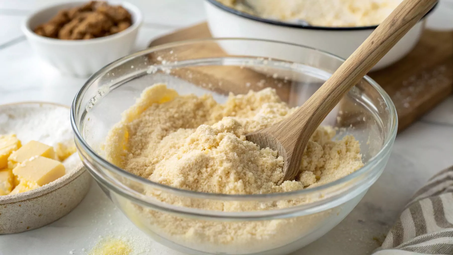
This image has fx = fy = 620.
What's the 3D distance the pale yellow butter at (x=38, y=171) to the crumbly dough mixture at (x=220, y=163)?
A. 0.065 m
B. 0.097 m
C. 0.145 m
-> C.
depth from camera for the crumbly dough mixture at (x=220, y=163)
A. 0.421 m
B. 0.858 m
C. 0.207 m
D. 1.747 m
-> A.
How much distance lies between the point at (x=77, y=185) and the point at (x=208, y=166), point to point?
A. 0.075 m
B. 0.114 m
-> B.
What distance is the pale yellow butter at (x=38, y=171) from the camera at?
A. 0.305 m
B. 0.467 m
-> B.
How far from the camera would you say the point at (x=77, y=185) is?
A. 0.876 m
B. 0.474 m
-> B.
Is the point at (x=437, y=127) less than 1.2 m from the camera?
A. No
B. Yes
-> B.
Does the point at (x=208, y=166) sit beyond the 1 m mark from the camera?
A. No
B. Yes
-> A.
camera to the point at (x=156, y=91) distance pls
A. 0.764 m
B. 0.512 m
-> B.
